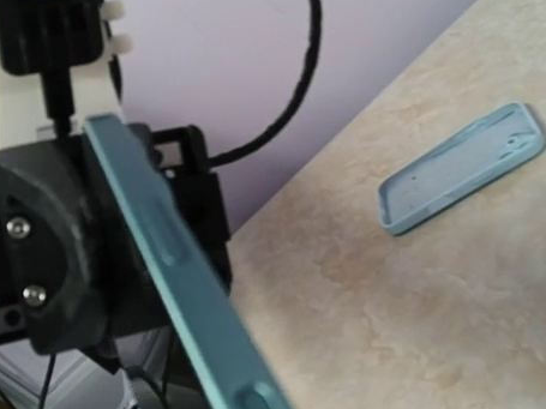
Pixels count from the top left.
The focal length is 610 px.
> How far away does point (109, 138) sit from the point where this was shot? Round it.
4 inches
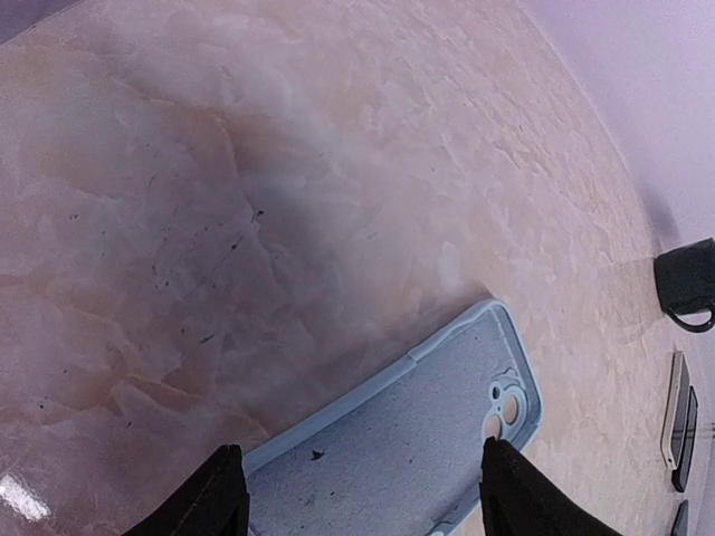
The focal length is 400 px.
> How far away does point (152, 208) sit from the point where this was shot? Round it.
4 inches
